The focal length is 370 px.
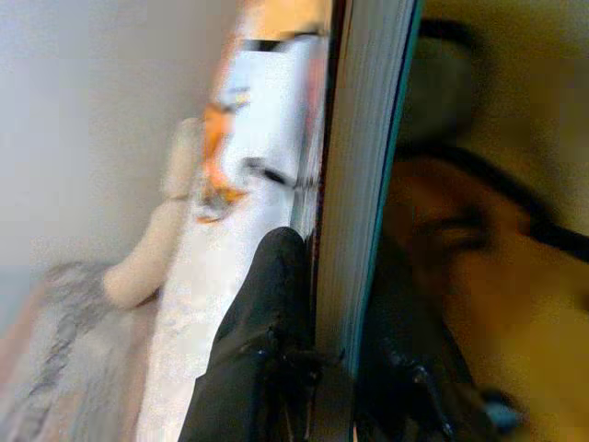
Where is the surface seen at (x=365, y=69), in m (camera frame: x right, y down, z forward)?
(0.011, -0.024, 0.059)

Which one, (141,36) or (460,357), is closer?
(460,357)

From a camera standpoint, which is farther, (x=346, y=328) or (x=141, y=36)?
(x=141, y=36)

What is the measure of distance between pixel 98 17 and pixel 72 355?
2.794 ft

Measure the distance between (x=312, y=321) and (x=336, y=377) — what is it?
0.034 ft

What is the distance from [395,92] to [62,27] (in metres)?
0.995

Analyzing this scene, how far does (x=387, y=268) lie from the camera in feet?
0.222

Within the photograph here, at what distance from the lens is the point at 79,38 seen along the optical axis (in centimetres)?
81.9

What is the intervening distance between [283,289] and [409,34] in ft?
0.153

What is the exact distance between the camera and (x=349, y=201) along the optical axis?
6.2 cm

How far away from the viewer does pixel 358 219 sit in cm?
6.3

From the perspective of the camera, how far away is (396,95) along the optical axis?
0.060 metres

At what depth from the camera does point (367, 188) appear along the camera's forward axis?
62 millimetres

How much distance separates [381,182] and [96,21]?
980 mm

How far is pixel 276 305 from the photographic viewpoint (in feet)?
0.208

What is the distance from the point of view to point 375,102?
60 millimetres

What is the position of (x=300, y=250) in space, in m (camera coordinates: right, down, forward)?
(0.001, 0.007, 0.077)

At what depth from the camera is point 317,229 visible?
65 millimetres

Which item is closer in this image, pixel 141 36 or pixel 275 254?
pixel 275 254

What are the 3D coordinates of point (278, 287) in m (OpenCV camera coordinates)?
(-0.003, 0.012, 0.067)
